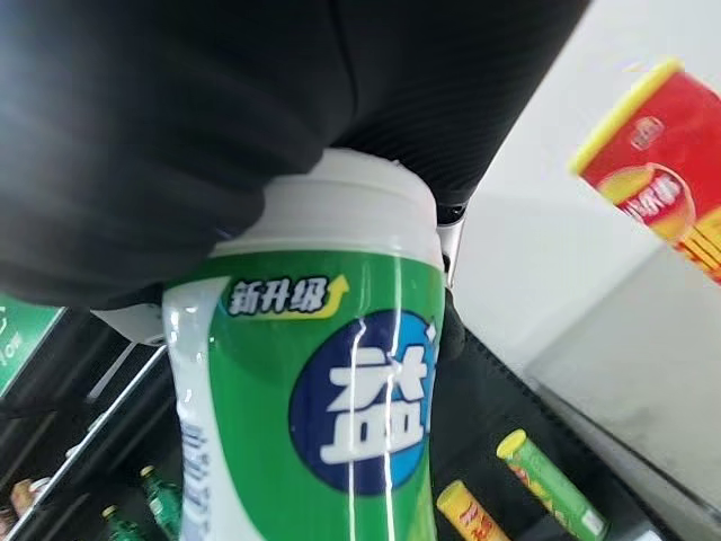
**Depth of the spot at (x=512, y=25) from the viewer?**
5.4 centimeters

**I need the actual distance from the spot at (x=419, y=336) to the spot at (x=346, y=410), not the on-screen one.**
2.3 centimeters

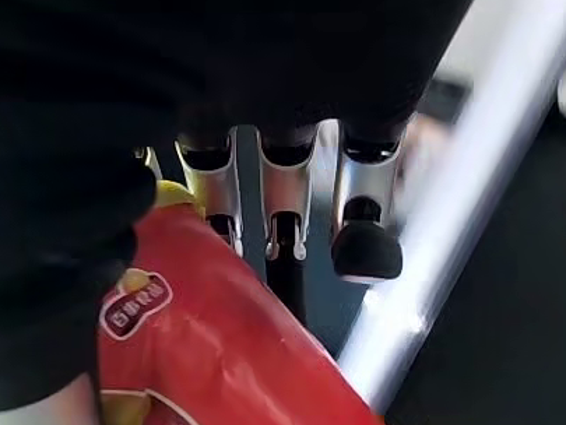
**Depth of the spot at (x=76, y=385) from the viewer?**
6.9 centimeters

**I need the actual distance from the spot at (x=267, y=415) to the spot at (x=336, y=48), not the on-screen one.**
7.6 centimeters

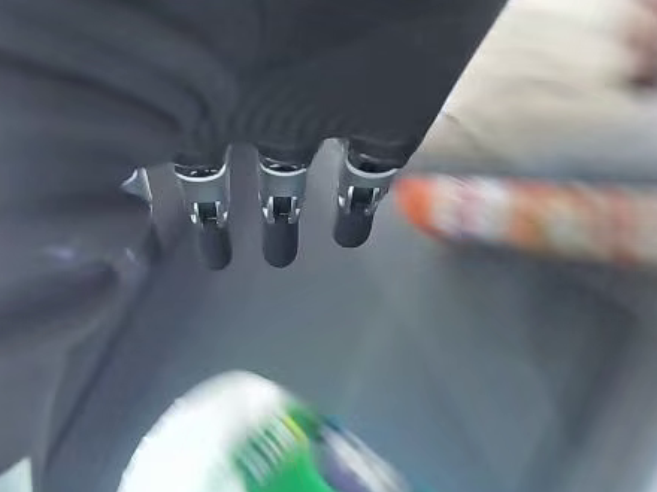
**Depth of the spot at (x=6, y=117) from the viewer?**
5.7 centimeters

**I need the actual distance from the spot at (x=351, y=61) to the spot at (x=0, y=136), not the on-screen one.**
5.7 centimeters

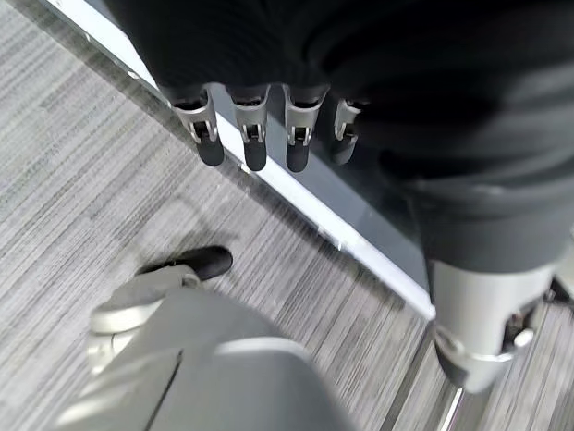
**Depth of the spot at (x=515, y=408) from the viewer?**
82.8 centimeters

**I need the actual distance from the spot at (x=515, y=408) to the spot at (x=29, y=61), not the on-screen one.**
148.4 centimeters

